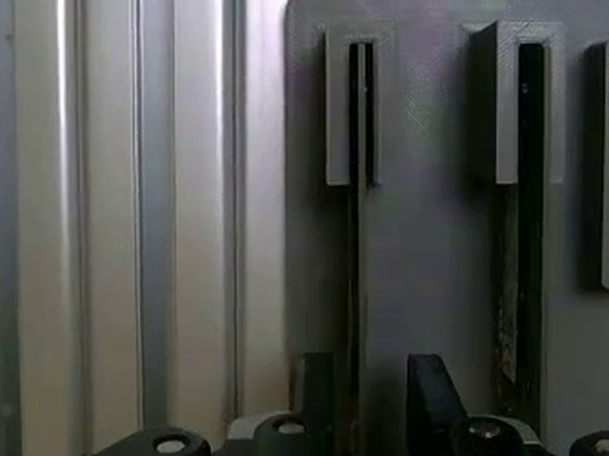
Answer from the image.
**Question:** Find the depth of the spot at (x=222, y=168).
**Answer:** Estimated at 18.3cm.

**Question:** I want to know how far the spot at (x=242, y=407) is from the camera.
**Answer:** Roughly 19.0cm.

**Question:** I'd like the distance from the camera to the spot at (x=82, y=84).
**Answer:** I'd estimate 18.2cm.

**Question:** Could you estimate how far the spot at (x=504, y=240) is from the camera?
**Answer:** Estimated at 17.2cm.

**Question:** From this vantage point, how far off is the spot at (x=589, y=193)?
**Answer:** Roughly 17.3cm from the viewpoint.

